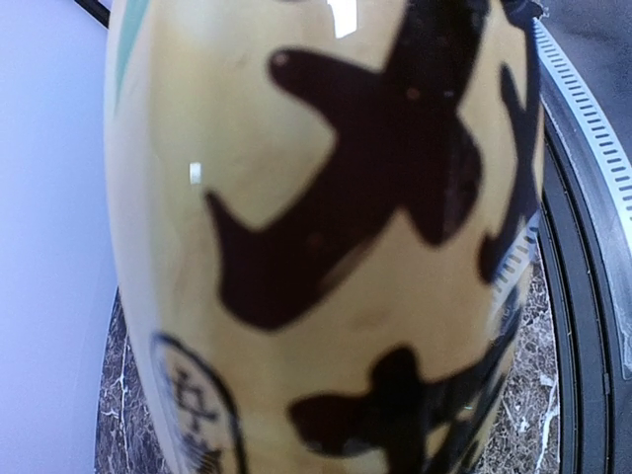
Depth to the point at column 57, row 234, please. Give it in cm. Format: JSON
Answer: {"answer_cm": 54.1}
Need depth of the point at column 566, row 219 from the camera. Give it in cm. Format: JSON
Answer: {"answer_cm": 25.2}
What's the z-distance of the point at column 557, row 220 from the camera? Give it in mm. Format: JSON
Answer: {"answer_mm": 257}
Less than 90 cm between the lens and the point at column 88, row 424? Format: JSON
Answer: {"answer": true}
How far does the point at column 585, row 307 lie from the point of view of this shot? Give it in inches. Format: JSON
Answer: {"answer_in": 8.5}
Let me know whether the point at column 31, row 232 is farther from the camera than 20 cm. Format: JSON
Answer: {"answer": true}
